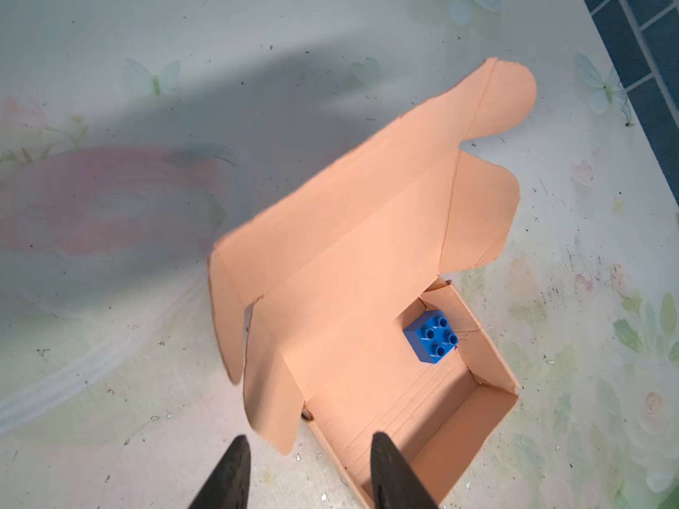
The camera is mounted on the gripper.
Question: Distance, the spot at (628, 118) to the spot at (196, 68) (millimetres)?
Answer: Best guess: 560 mm.

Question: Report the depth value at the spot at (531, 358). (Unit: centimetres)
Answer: It's roughly 31.8 cm from the lens.

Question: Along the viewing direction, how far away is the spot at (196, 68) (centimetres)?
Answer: About 24.9 cm.

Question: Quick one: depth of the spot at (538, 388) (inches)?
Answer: It's about 12.4 in away.

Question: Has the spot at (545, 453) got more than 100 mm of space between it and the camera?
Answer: yes

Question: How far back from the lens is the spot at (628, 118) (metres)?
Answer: I'd say 0.463 m.

